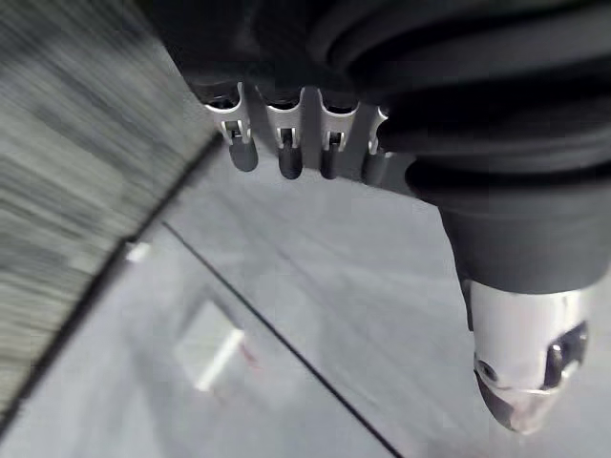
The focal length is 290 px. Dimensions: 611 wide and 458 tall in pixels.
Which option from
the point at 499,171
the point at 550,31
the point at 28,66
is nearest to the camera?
the point at 550,31

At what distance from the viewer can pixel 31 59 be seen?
46.0 cm

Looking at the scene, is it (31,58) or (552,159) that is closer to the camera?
(552,159)

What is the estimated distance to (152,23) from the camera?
0.07 metres

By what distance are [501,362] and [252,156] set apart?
14.1 centimetres

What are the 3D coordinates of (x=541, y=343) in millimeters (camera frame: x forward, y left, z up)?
(93, -73, -34)

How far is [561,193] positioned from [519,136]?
18 mm

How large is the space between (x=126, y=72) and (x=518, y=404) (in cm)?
74.2

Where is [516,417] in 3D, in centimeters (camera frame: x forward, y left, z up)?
(12.0, -8.4, -7.4)

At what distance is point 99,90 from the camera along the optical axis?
542 millimetres

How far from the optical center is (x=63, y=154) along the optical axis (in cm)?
53.8

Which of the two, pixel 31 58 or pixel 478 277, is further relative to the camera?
pixel 31 58

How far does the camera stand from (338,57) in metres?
0.06

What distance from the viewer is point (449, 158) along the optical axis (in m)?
0.07

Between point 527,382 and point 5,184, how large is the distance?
739 mm

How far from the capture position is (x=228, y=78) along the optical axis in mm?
80

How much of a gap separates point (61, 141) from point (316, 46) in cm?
67.2

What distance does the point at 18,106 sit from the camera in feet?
1.53

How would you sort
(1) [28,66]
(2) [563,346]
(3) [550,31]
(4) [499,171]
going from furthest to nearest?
(1) [28,66], (2) [563,346], (4) [499,171], (3) [550,31]

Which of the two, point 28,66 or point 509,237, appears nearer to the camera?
point 509,237

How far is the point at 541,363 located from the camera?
0.10 metres

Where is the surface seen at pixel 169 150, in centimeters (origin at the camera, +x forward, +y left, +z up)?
(68.6, 34.2, 20.8)
